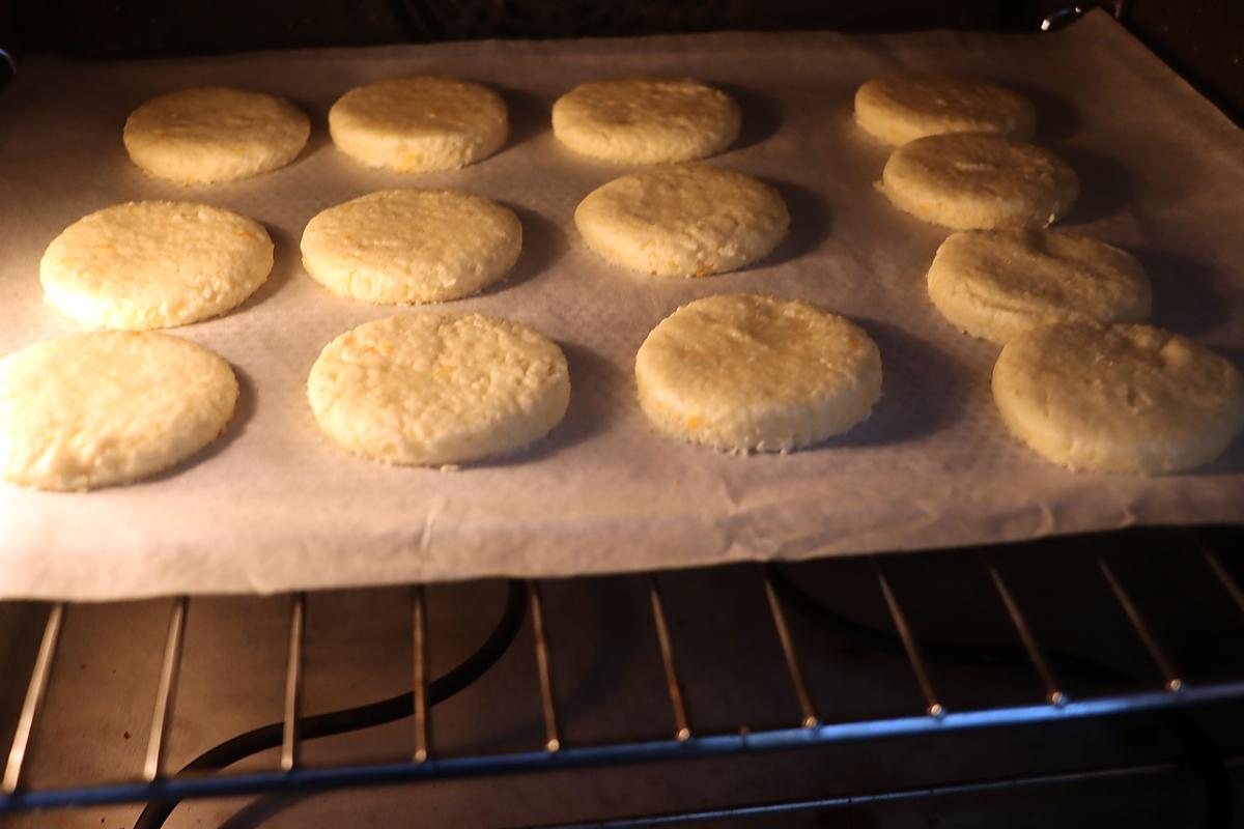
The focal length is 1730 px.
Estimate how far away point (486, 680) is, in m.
0.501
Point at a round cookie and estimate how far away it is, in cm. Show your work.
Pixel: (440, 388)
Edges: (307, 393), (568, 383)
Size in pixels = sqrt((568 - 307)^2 + (393 - 383)^2) = 261 px
True size ≈ 6.5 cm
Distance = focal length * true size / size in pixels = 1730 * 6.5 / 261 = 43.1 cm
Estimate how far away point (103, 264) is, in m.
0.464
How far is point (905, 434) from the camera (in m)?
0.429
